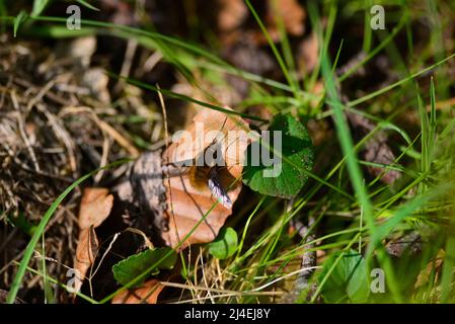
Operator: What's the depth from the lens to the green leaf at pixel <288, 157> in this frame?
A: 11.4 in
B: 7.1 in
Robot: B: 7.1 in
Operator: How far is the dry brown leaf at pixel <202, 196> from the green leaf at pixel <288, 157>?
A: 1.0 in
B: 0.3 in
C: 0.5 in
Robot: A: 1.0 in
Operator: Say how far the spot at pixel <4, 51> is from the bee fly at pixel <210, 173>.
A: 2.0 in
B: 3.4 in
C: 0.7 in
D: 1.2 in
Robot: B: 3.4 in
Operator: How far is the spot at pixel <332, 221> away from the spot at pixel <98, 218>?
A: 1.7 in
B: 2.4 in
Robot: B: 2.4 in
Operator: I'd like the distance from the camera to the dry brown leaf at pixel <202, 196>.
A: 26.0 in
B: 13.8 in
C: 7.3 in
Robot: C: 7.3 in
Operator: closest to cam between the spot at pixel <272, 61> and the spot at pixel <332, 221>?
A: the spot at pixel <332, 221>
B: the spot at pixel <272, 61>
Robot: A: the spot at pixel <332, 221>
